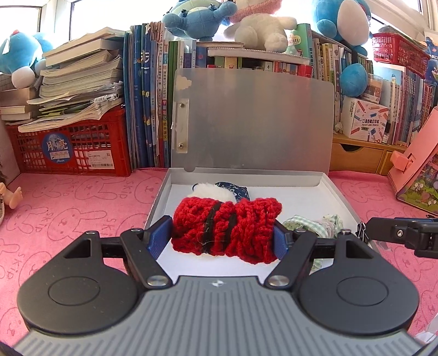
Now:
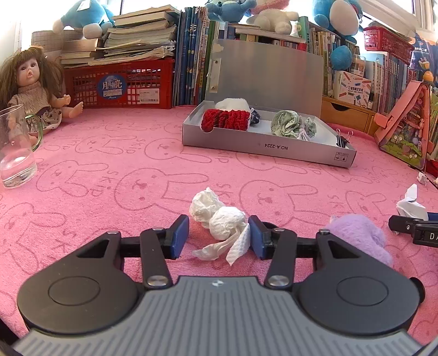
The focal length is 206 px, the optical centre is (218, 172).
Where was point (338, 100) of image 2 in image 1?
[350, 139]
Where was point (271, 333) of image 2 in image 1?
on the gripper
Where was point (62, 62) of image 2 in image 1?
[2, 117]
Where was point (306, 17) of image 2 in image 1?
[307, 24]
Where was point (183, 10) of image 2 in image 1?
[129, 31]
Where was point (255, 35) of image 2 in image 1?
[237, 57]
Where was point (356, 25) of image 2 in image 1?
[367, 31]
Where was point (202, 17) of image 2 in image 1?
[157, 39]
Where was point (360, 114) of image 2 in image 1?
[373, 153]
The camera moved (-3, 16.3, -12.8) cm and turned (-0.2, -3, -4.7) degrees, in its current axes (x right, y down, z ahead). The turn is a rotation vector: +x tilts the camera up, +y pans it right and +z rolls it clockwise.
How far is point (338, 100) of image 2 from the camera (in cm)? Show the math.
Match in image 1: (350, 139)
Lens distortion: too large to triangulate
Estimated depth ≈ 51.1 cm
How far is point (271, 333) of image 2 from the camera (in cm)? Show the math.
Match in image 1: it moves with the camera, so can't triangulate
Estimated depth ≈ 3.9 cm
